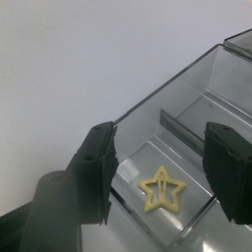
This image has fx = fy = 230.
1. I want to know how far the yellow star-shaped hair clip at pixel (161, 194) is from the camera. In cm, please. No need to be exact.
The depth is 14 centimeters.
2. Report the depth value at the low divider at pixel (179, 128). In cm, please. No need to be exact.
About 15 centimeters from the camera.
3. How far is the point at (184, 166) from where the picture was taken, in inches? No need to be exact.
It's about 6 inches away.
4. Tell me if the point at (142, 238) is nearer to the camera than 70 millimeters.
No.
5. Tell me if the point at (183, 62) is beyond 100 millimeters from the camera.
Yes.
